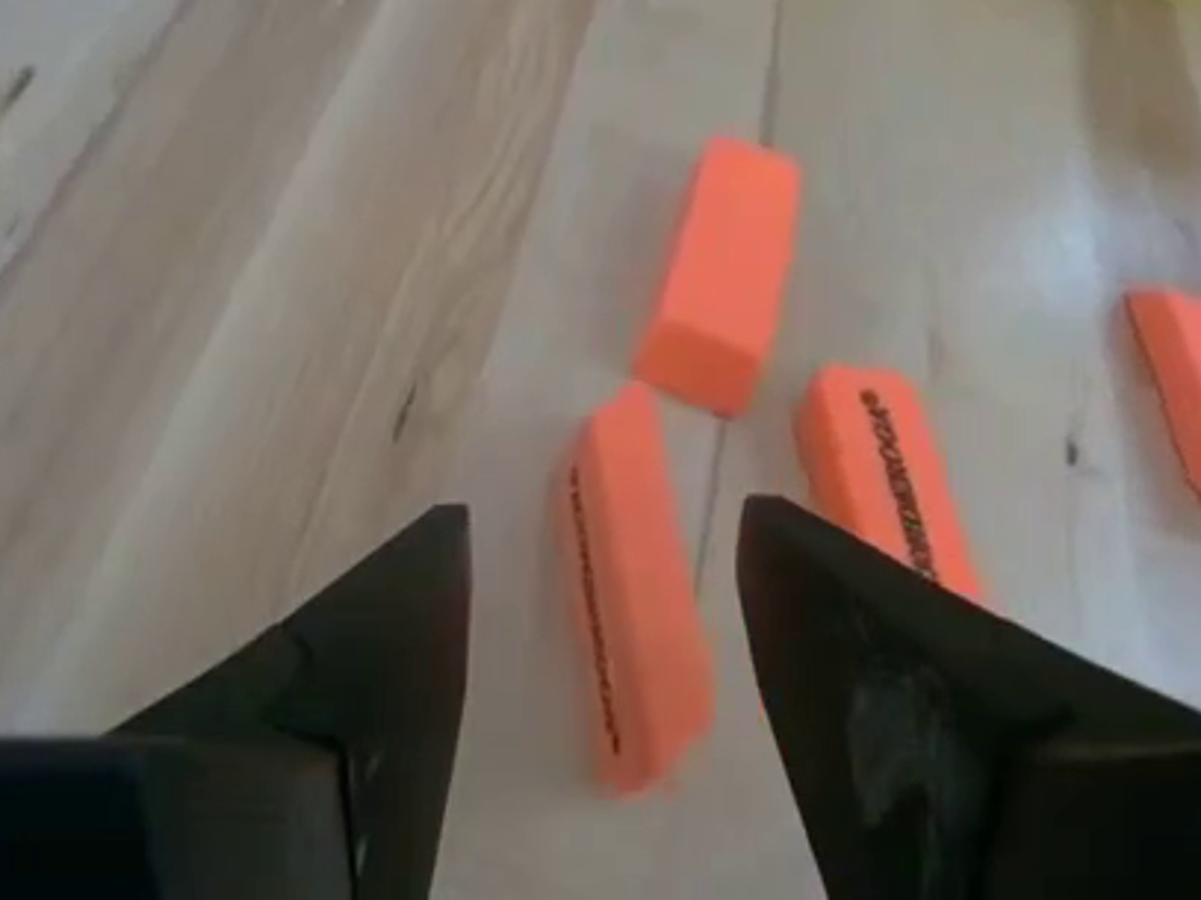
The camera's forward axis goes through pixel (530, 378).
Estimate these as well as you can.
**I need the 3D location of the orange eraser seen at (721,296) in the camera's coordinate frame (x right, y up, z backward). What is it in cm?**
[3.6, 1.6, -17.7]

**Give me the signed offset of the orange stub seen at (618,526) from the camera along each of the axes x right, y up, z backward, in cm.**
[1.3, -2.1, -13.9]

